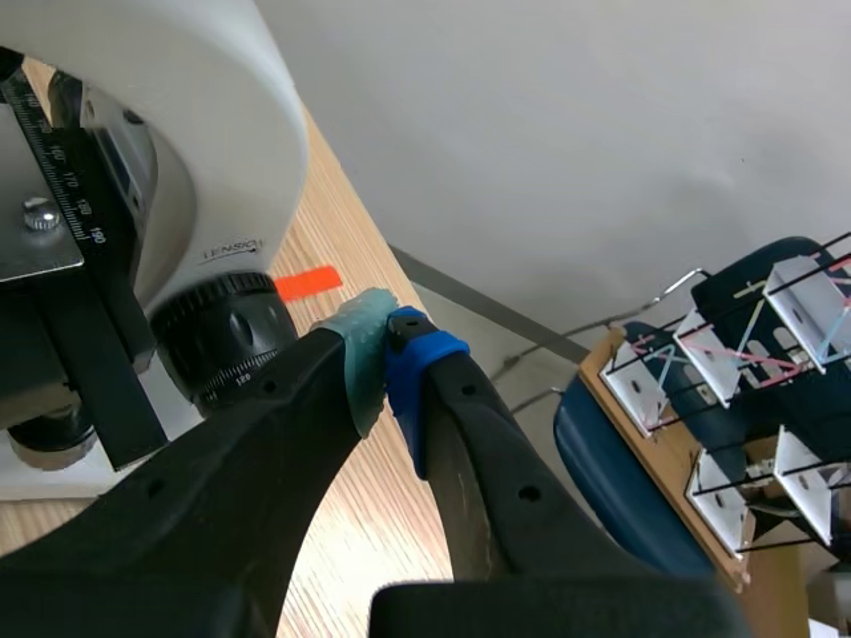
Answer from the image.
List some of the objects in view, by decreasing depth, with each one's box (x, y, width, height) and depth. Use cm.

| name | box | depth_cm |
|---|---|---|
| wooden board | [580, 330, 169, 261] | 100.3 |
| blue plastic chair | [554, 238, 297, 339] | 92.8 |
| orange tape strip | [275, 266, 67, 36] | 40.3 |
| wooden board | [0, 114, 451, 523] | 35.0 |

